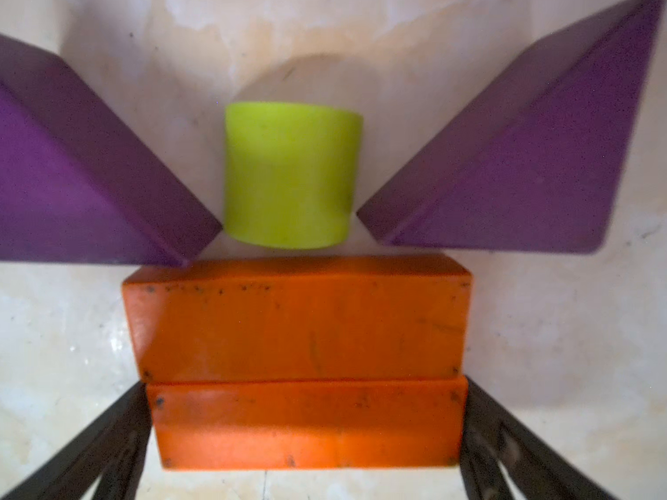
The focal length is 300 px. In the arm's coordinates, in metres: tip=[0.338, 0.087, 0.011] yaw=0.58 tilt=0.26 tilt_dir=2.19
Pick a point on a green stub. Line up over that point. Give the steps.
Green stub: at (289, 173)
Where the gripper would land: (294, 402)
Offset right in the picture ≈ -0.001 m
Offset up in the picture ≈ 0.068 m
Picture right, in the arm's axes = (cos(yaw), sin(yaw)) = (cos(0.58), sin(0.58)) = (0.836, 0.548)
Picture up, in the arm's axes = (-sin(yaw), cos(yaw)) = (-0.548, 0.836)
Move = offset right × picture right + offset up × picture up = -0.001 × (0.836, 0.548) + 0.068 × (-0.548, 0.836) = (-0.038, 0.056) m
New position = tip + move = (0.338, 0.087) + (-0.038, 0.056) = (0.300, 0.143) m
Distance to move = √((-0.038)² + 0.056²) = 0.068 m
Lined up before the move (within 0.02 m)? 0.068 ≥ 0.02, so no
